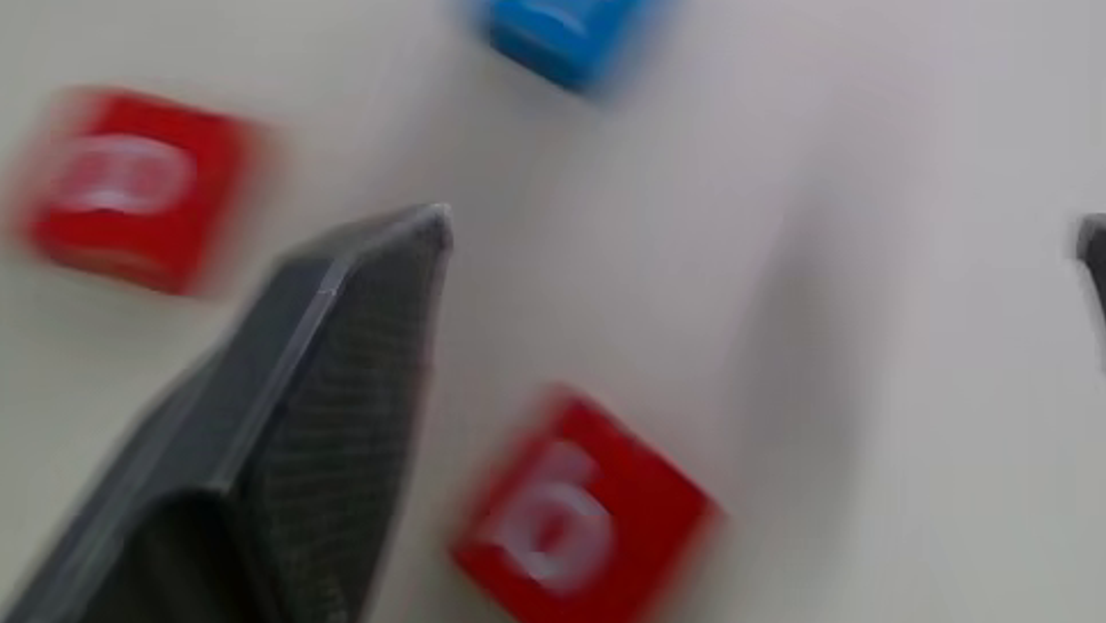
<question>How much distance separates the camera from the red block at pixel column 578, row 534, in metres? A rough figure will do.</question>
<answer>About 0.13 m</answer>
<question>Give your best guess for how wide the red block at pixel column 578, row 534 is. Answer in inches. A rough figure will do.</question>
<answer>About 1 in</answer>
